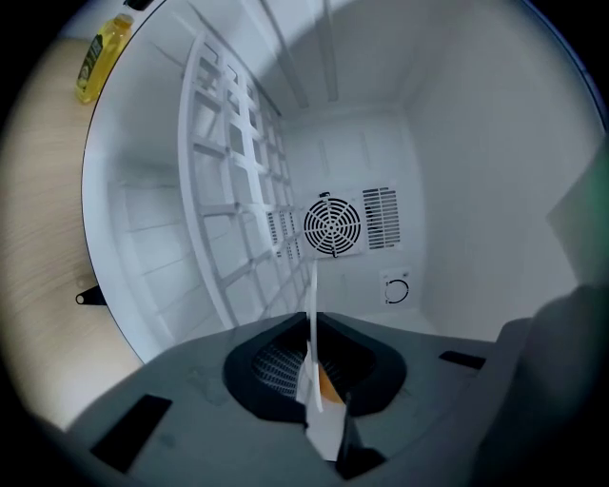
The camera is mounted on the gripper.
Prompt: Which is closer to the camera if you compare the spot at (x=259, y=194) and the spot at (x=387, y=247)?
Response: the spot at (x=259, y=194)

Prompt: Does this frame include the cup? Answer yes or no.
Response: no

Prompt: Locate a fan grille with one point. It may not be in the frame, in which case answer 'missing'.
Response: (x=333, y=227)

